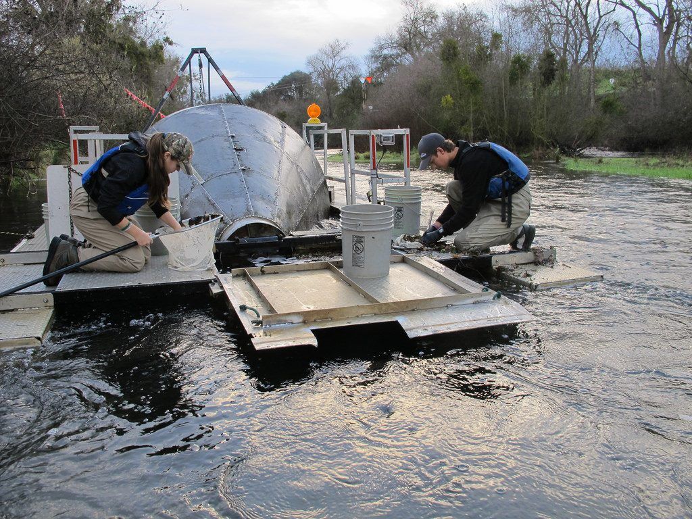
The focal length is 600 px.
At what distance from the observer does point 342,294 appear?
529cm

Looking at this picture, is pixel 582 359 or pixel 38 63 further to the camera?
pixel 38 63

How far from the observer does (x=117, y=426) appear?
363 centimetres

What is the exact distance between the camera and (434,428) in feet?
11.7

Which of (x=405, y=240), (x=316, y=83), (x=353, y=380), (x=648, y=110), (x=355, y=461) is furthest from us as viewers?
(x=316, y=83)

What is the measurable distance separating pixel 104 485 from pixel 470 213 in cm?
467

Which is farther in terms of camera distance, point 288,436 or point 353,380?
point 353,380

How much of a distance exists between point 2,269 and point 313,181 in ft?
14.9

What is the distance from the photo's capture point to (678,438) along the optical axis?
341 cm

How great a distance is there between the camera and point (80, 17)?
506 inches

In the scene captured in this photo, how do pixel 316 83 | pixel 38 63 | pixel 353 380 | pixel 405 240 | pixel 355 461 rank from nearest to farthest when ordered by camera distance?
pixel 355 461
pixel 353 380
pixel 405 240
pixel 38 63
pixel 316 83

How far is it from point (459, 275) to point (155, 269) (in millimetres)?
3109

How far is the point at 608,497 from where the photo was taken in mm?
2936

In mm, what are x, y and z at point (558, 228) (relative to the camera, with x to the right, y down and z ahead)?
(3548, -513, 10016)

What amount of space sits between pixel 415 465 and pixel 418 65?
39.0 meters

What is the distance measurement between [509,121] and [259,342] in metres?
29.5

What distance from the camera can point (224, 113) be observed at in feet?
29.5

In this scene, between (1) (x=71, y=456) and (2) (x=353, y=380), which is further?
(2) (x=353, y=380)

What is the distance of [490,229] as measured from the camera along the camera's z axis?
682cm

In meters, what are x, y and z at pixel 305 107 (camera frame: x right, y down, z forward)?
(-4.40, -16.33, 64.56)

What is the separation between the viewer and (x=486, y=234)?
6.83 m

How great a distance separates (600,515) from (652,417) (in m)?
1.08

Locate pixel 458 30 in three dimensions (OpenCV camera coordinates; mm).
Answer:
(7783, -15870, 41500)
